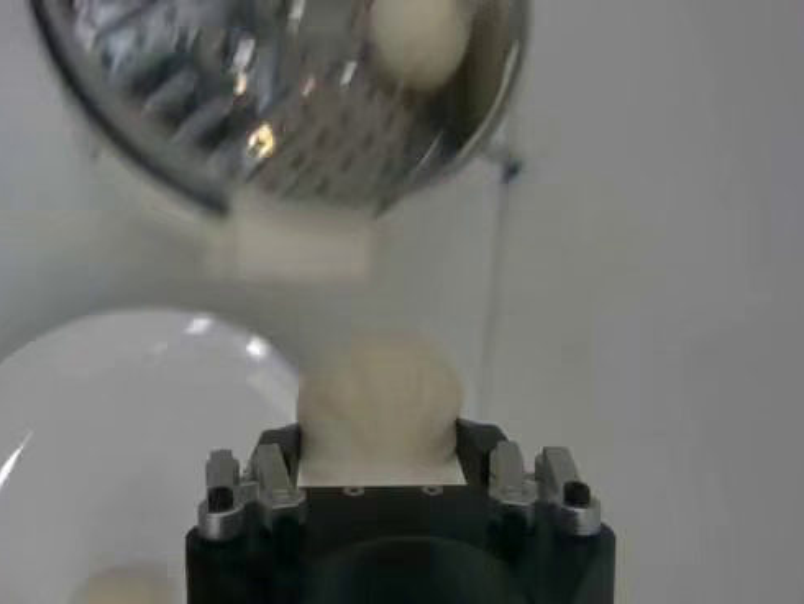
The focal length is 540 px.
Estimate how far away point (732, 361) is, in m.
0.745
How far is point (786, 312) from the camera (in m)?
0.792
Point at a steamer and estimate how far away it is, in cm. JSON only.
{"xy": [258, 117], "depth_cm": 34.7}
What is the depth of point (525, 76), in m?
0.628
